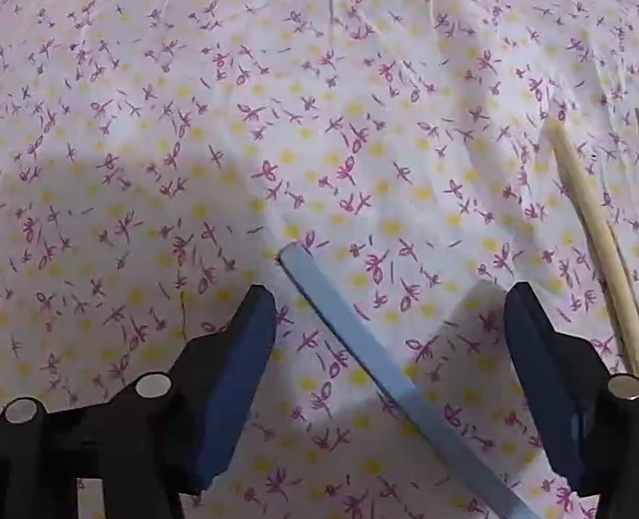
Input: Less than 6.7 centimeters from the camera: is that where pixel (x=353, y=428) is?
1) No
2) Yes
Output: 1
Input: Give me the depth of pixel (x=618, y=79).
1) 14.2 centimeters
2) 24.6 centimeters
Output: 1
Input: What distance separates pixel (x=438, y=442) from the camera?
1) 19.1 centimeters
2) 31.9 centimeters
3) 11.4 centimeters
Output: 3
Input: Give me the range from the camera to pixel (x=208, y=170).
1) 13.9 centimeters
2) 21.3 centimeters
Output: 1
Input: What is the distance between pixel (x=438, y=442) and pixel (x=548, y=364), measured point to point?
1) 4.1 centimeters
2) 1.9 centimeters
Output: 1
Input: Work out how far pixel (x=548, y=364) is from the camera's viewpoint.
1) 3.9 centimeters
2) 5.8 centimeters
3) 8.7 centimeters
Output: 3
